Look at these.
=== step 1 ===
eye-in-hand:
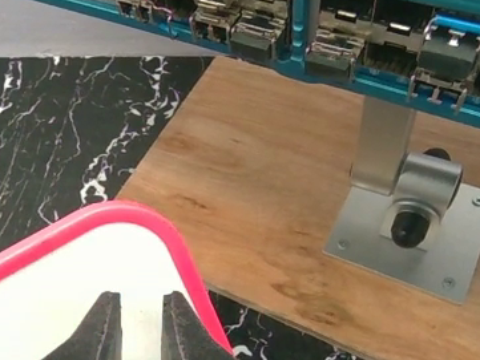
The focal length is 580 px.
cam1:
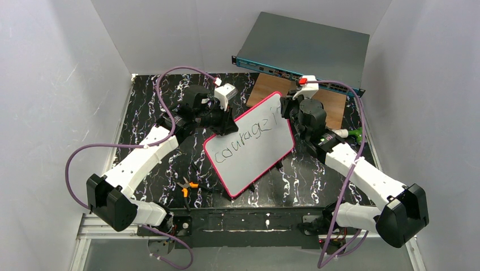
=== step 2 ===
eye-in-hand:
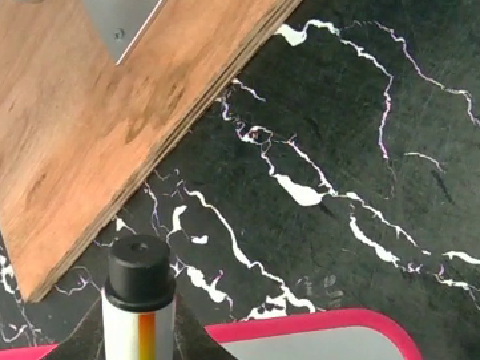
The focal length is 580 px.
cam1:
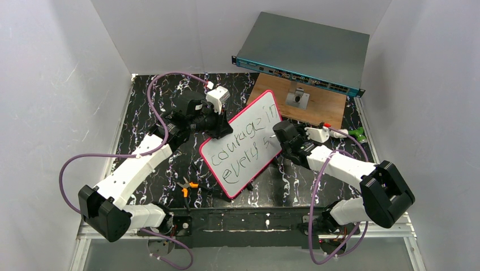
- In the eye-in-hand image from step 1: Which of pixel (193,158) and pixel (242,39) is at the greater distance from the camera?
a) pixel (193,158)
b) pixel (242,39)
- a
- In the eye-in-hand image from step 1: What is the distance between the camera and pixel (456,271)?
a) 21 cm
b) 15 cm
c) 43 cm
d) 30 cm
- c
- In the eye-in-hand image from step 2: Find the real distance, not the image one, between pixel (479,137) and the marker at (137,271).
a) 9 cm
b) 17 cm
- b
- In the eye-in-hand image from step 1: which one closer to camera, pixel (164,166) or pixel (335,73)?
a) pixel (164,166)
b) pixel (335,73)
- b
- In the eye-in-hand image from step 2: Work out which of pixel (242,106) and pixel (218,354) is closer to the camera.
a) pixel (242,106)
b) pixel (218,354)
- b
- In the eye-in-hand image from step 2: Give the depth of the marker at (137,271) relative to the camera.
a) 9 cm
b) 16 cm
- a
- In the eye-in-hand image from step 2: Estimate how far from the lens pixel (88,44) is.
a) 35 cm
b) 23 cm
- a
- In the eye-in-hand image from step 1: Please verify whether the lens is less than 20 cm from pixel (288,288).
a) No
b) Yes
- a
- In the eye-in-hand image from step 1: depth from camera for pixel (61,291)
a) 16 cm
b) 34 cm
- a
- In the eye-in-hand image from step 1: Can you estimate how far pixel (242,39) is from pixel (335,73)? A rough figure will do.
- 3 cm
